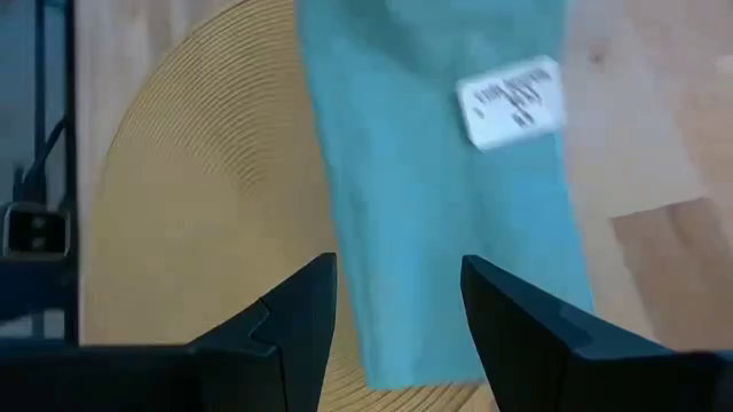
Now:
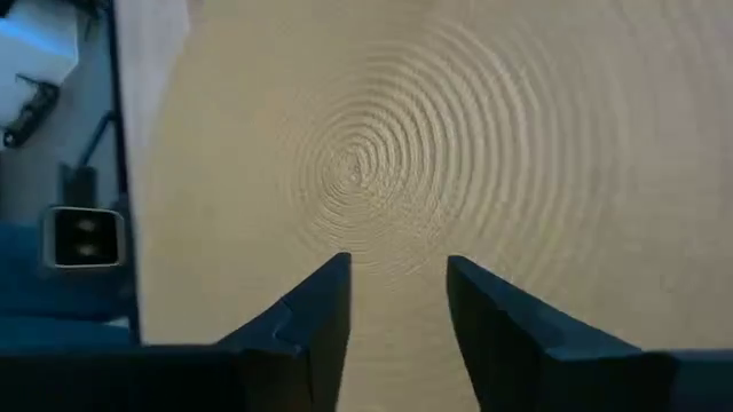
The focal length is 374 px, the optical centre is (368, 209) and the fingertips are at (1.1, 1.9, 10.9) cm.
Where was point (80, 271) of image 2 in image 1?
[31, 260]
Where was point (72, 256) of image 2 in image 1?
[24, 247]
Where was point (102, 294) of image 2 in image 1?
[47, 286]
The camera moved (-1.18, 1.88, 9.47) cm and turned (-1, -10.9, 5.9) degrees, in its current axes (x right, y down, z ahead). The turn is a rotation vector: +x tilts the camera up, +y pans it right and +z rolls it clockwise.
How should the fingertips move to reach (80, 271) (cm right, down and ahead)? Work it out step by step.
In image 1: (31, 260)
Lens distortion: small
Without the rotation = (31, 260) rotated by (1, 10.9, -5.9) degrees = (148, 274)
Parallax in x = 148 − 80 = 68 px
Pixels from centre = 148 − 368 = -220 px
Depth = (focal length × move right − pixels from centre × move ahead) / parallax = (374 × (-1.18) − (-220) × 9.47) / 68 = (-441.32 − (-2083.4)) / 68 = 1642.08 / 68 = 24.1 cm
Right of the camera ≈ -18.8 cm
Down from the camera ≈ 4.1 cm
Offset = (right, down, depth) − fingertips = (-18.8, 4.1, 24.1) − (1.1, 1.9, 10.9) = (-19.9, 2.2, 13.2) cm
If I closed now, would that point be between the fingertips? no
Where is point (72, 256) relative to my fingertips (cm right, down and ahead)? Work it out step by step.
In image 1: (24, 247)
Lens distortion: small
Without the rotation = (24, 247) rotated by (1, 10.9, -5.9) degrees = (142, 263)
Parallax in x = 142 − 72 = 70 px
Pixels from centre = 142 − 368 = -226 px
Depth = (focal length × move right − pixels from centre × move ahead) / parallax = (374 × (-1.18) − (-226) × 9.47) / 70 = (-441.32 − (-2140.22)) / 70 = 1698.9 / 70 = 24.3 cm
Right of the camera ≈ -19.5 cm
Down from the camera ≈ 3.1 cm
Offset = (right, down, depth) − fingertips = (-19.5, 3.1, 24.3) − (1.1, 1.9, 10.9) = (-20.6, 1.2, 13.4) cm
If I closed now, would that point be between the fingertips? no
